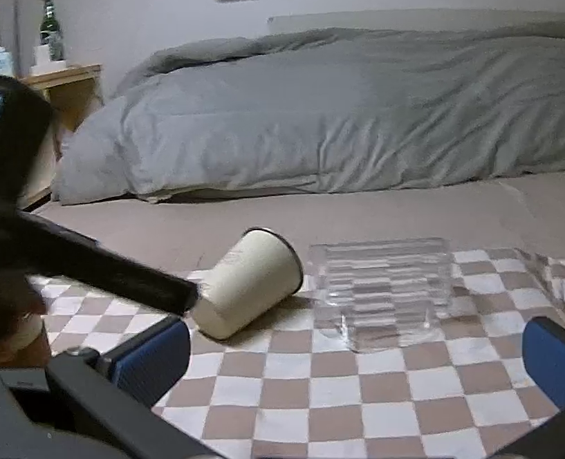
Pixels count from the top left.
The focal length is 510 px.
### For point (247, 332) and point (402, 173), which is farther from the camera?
Point (402, 173)

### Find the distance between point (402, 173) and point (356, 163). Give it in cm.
About 10.8cm

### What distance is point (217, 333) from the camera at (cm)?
About 48.9cm

